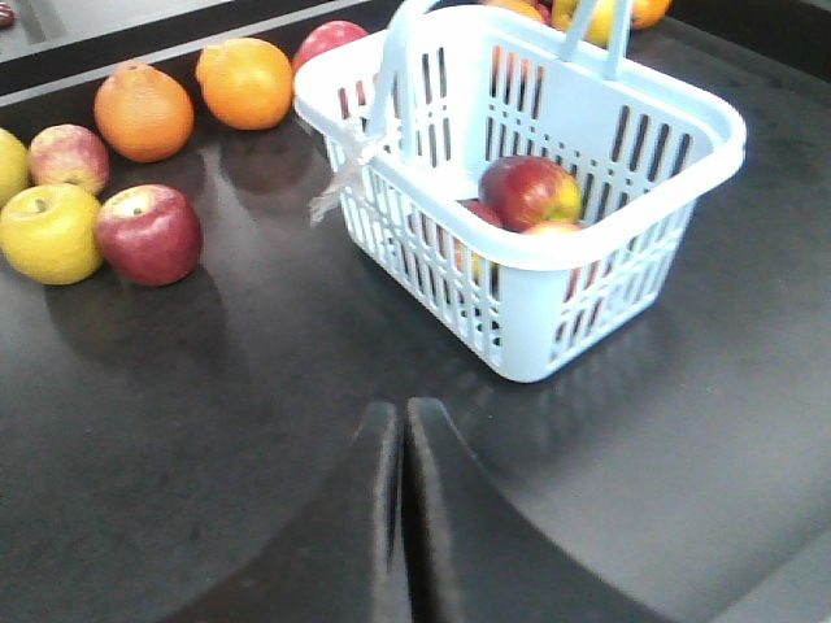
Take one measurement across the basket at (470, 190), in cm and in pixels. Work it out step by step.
Real size ≈ 22.8 cm
Edges: (387, 270), (625, 43)
Size in pixels = √((625 - 387)² + (270 - 43)²) = 329 px
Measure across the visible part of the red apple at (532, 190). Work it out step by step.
Real size ≈ 7.3 cm
Edges: (481, 200), (575, 182)
Size in pixels = √((575 - 481)² + (200 - 182)²) = 96 px
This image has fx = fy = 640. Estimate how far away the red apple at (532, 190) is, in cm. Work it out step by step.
Depth = focal length · real size / size in pixels = 640 · 7.3 / 96 = 48.7 cm
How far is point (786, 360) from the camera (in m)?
0.44
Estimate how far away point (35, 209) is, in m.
0.52
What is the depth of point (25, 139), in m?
0.66
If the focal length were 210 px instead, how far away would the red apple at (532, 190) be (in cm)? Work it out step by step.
Depth = focal length · real size / size in pixels = 210 · 7.3 / 96 = 16.0 cm
